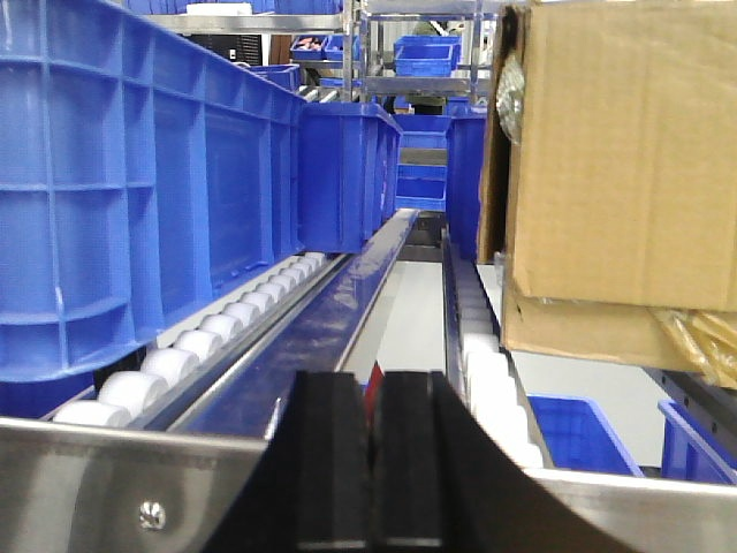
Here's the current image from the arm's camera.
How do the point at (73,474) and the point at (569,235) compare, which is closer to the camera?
point at (73,474)
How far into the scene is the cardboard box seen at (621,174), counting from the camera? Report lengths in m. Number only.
0.298
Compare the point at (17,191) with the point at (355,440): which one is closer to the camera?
point at (355,440)
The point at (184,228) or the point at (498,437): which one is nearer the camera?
point at (498,437)
